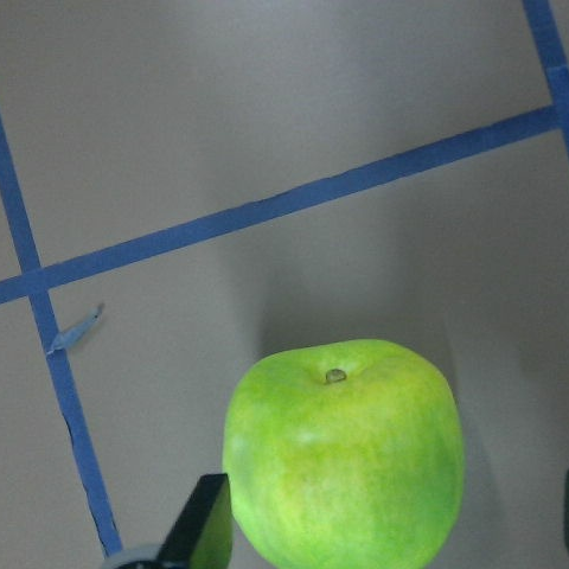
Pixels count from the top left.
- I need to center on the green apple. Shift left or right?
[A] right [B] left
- B
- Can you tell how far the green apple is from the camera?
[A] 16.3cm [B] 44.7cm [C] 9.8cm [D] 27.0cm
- A
